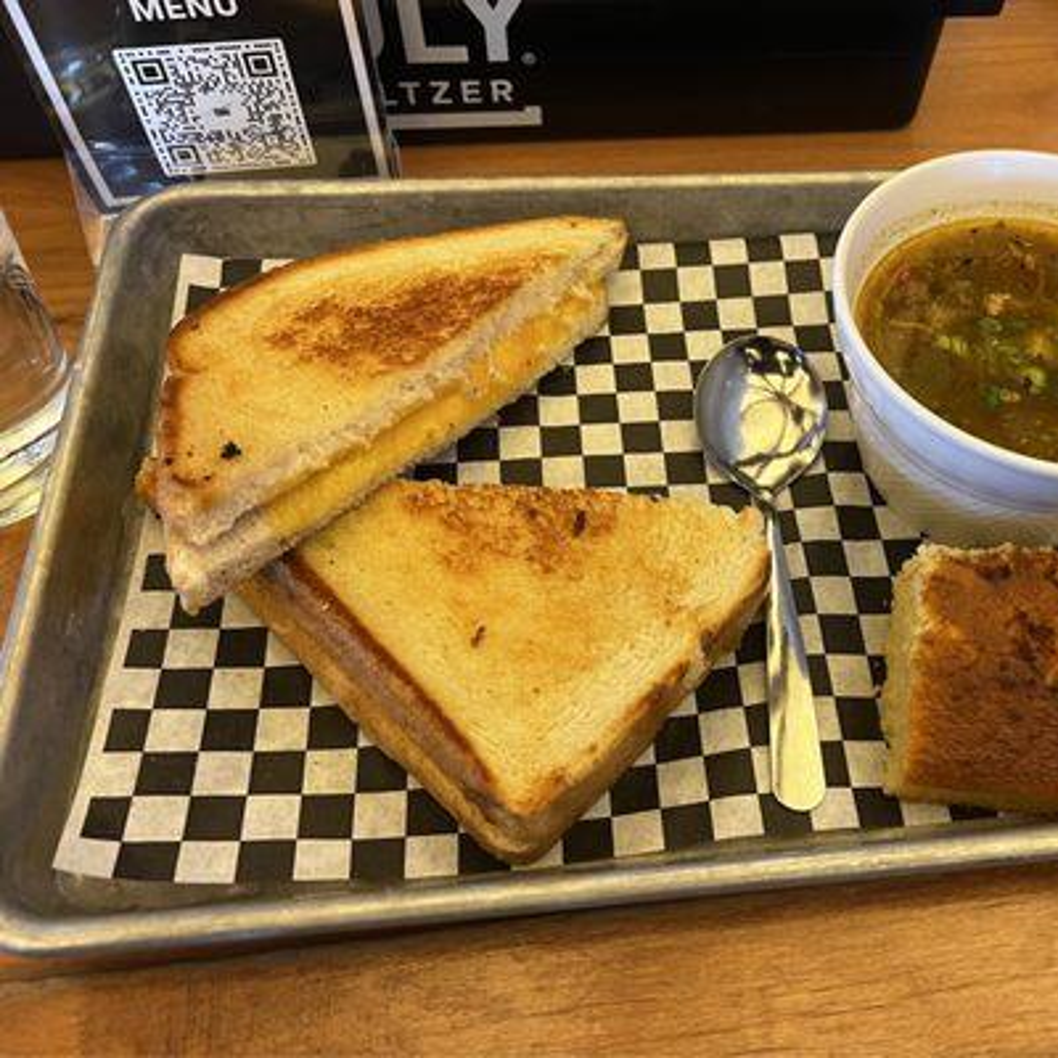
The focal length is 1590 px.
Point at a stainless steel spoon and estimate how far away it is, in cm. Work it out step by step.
Location: (765, 461)
Endpoints: (755, 334), (802, 810)
Apparent size = √((802 − 755)² + (810 − 334)²) = 478 px
True size ≈ 12.8 cm
Depth = focal length × true size ÷ apparent size = 1590 × 12.8 ÷ 478 = 42.6 cm
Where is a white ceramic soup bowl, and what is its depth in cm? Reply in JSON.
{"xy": [998, 474], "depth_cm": 37.0}
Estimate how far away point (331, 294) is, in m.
0.422
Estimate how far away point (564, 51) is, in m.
0.462
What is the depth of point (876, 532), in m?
0.418
